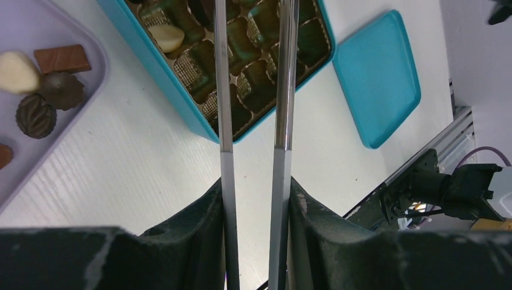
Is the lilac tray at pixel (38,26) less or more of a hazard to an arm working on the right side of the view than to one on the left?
less
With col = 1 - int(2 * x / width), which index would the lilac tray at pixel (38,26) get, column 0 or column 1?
column 1
